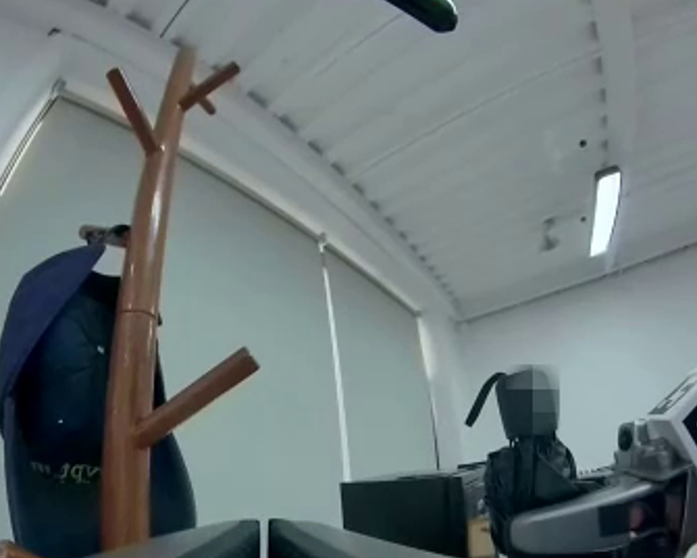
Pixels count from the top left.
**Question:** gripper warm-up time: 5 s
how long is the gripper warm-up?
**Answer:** The gripper warm-up takes 5 s.

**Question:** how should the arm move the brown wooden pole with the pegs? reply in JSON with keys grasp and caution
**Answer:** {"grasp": "hold the main upright firmly, not a side peg", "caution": "take off the hanging items first and move slowly so it doesn't tip"}

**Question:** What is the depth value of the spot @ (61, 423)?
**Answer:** 0.5 ft

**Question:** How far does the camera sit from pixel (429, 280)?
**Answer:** 11.7 ft

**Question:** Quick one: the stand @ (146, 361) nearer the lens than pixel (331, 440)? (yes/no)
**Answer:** yes

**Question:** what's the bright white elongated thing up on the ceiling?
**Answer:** It's a ceiling light that's switched on.

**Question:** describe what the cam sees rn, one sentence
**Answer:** An upward view of a white-walled room with a wooden coat rack holding dark items, pale blinds behind it, and a black box and grey machinery at the lower right.

